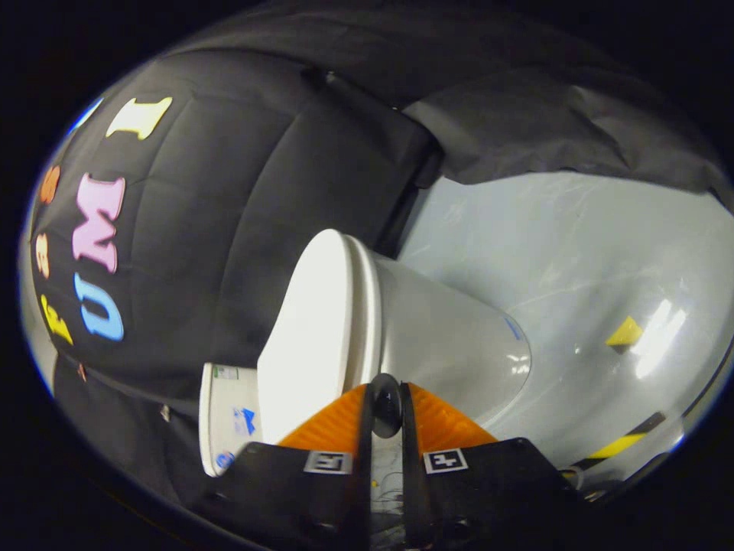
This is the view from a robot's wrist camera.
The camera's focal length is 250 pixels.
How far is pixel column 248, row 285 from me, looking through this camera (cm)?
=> 81.9 centimetres from the camera.
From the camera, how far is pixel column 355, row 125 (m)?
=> Roughly 0.693 metres from the viewpoint.
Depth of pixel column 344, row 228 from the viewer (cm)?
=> 88.6 centimetres.
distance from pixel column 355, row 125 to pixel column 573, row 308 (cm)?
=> The distance is about 90.2 centimetres.
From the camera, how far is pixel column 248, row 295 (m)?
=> Approximately 0.838 metres.
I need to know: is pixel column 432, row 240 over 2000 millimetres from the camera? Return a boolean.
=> false
